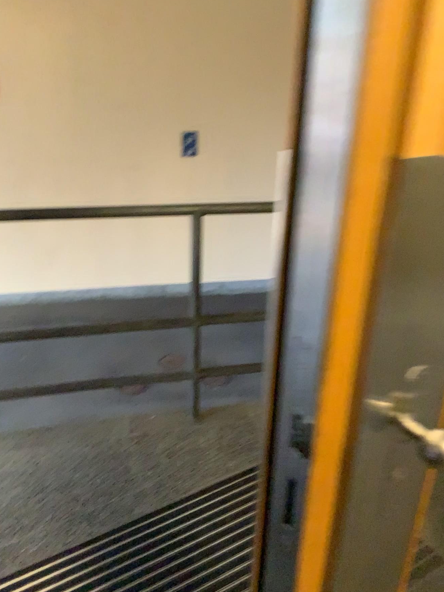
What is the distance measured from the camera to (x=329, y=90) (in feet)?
1.48

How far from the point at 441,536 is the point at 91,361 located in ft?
10.2

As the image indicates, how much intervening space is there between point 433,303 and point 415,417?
17cm

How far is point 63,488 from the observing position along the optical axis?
1.90 metres

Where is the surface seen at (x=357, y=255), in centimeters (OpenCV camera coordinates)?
(13, -4, 51)

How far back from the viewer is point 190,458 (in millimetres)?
2068

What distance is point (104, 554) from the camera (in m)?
1.66

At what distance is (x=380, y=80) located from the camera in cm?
45

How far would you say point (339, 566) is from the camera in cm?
71

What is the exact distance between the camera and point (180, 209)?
1.97 metres

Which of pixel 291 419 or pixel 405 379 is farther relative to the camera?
pixel 405 379

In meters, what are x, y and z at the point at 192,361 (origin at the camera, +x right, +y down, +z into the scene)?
(-0.12, 0.27, 2.20)

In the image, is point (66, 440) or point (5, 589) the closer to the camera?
point (5, 589)

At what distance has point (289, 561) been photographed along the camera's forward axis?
683mm

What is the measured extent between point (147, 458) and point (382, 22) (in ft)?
6.18

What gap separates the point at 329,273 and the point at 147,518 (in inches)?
60.3

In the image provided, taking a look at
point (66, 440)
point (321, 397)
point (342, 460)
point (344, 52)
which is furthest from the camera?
point (66, 440)

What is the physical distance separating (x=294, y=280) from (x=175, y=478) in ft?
5.23

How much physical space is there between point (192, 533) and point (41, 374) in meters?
2.81

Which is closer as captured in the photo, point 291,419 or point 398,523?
point 291,419

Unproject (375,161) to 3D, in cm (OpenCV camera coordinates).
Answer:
(13, -12, 47)

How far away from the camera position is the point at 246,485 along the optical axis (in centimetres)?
190

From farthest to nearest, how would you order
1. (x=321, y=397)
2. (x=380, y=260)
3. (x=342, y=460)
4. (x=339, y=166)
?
(x=342, y=460), (x=321, y=397), (x=380, y=260), (x=339, y=166)
